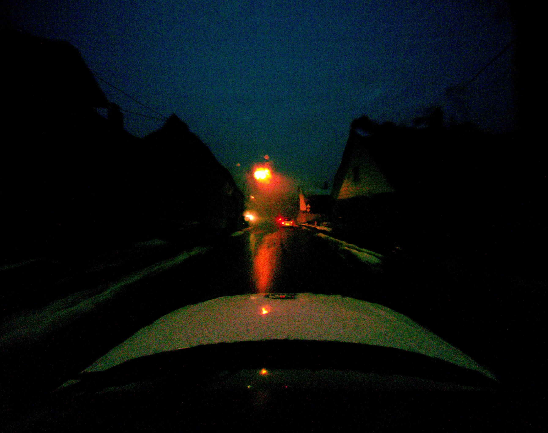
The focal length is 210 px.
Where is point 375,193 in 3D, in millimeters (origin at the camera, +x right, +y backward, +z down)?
(5361, -11275, -1155)

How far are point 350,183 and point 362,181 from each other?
4.15 feet

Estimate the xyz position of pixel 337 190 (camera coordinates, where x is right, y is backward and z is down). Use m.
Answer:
(4.58, -15.87, -1.87)

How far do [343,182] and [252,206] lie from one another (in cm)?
3051

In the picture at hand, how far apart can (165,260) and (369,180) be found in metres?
10.8

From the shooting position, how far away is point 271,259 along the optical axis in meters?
7.14

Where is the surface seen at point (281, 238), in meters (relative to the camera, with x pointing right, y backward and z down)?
(0.25, -14.11, 1.59)

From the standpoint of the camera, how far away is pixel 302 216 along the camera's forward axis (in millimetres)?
36226

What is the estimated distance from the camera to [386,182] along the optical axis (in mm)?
10366

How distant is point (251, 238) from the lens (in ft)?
142

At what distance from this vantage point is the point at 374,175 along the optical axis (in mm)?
11261

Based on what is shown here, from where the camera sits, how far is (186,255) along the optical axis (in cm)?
766

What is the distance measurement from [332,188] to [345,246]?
7.32 m

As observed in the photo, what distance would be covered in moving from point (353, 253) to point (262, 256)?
12.2ft

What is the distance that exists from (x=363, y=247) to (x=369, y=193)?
3843mm

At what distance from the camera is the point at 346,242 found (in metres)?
11.4

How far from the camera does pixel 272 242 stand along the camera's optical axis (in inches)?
478

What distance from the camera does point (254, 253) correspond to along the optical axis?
8.34 m
